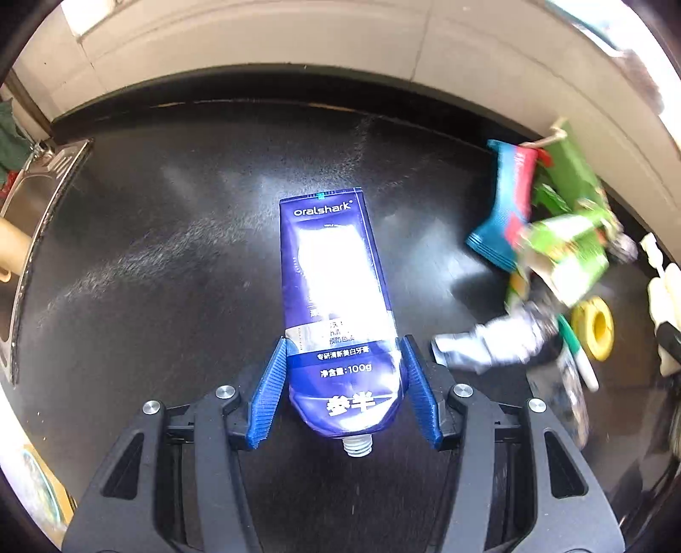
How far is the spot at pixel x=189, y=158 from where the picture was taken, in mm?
I'd say 195 mm.
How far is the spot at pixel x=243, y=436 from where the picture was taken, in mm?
I'd say 62 mm.
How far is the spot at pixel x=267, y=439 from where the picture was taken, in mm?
I'd say 134 mm.
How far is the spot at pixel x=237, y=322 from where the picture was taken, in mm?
I'd say 155 mm.
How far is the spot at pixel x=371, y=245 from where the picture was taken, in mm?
I'd say 139 mm.
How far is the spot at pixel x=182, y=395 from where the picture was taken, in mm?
I'd say 137 mm.
